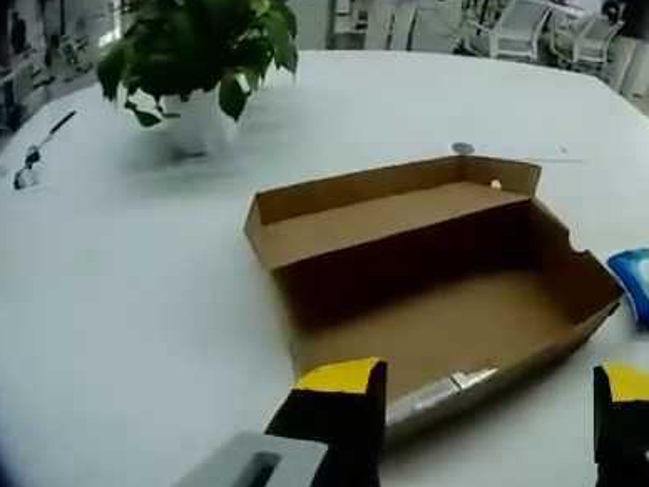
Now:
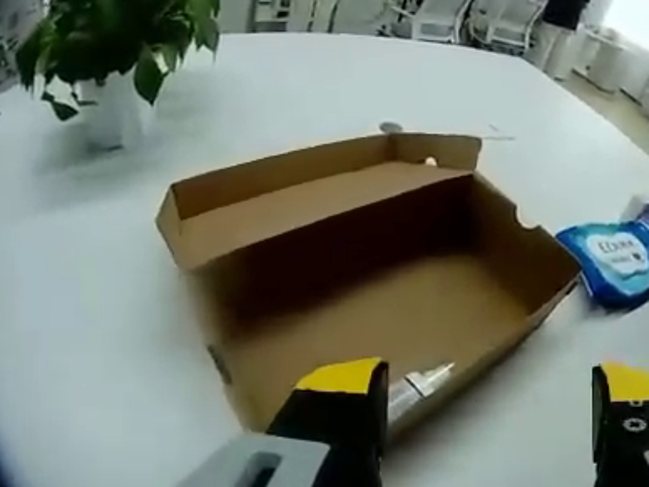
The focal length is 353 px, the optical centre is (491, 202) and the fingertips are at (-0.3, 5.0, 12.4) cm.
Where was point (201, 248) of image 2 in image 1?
[282, 252]
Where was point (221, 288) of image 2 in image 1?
[299, 290]
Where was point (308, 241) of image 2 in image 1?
[383, 252]
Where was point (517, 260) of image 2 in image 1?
[568, 280]
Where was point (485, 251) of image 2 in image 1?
[542, 271]
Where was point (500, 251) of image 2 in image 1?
[555, 271]
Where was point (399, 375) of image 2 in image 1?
[443, 374]
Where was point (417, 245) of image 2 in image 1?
[483, 260]
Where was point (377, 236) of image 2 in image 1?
[442, 251]
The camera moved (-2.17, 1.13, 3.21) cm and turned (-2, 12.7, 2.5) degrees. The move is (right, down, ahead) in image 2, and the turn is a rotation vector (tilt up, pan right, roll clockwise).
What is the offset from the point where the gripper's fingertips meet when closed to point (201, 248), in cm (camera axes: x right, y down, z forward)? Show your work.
Same point in image 1: (282, 252)
Lens distortion: too large to triangulate
Estimated depth ≈ 19.6 cm
Right of the camera ≈ -21.6 cm
Down from the camera ≈ 3.4 cm
From the fingertips = (right, down, depth) − fingertips = (-21.6, 3.4, 19.6) − (-0.3, 5.0, 12.4) = (-21.3, -1.6, 7.2) cm
Between the fingers? no
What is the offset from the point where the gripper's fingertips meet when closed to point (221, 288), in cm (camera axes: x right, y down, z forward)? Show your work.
Same point in image 1: (299, 290)
Lens distortion: too large to triangulate
Estimated depth ≈ 20.0 cm
Right of the camera ≈ -20.0 cm
Down from the camera ≈ 6.4 cm
From the fingertips = (right, down, depth) − fingertips = (-20.0, 6.4, 20.0) − (-0.3, 5.0, 12.4) = (-19.7, 1.4, 7.6) cm
Between the fingers? no
